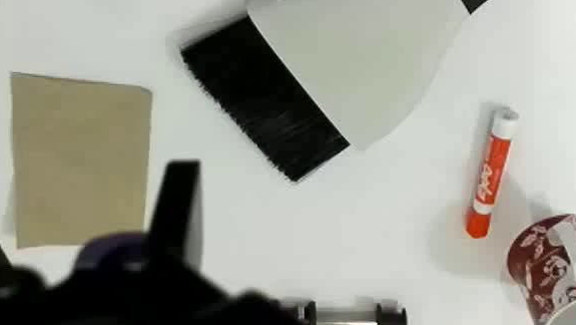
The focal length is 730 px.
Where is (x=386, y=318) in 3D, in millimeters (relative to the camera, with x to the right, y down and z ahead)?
(88, 140, 681)

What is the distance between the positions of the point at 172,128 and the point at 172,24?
3.55 inches

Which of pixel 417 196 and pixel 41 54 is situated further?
pixel 417 196

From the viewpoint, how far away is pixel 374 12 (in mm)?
491

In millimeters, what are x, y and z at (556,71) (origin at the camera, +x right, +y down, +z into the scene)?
(201, -69, 557)

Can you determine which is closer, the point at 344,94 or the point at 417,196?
the point at 344,94

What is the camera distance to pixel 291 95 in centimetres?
53.2

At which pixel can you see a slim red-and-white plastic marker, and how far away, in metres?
[491, 174], 0.586 metres

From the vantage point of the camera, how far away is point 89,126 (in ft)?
1.868

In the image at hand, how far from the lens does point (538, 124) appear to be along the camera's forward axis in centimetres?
58.4

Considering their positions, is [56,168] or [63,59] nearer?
[63,59]

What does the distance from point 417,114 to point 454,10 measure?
10.7cm

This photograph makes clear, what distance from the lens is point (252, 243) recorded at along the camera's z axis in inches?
25.44

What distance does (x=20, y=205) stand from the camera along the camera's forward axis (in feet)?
2.000

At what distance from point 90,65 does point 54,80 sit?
0.032 meters

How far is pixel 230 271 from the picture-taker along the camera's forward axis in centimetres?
66.4

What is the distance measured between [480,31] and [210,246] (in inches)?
11.38

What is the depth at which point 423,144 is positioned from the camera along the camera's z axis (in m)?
0.591
